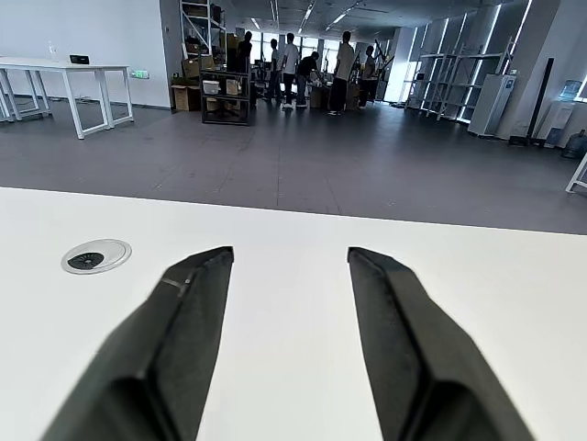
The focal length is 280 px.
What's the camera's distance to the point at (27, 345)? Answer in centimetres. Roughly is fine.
20 cm
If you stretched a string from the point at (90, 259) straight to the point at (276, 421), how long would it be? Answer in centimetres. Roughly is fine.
24 cm
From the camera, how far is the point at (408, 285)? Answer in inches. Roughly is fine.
3 in
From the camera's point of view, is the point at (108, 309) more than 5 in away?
yes
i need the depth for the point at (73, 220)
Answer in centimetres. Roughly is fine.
34 cm
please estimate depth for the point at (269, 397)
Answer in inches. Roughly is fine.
7 in
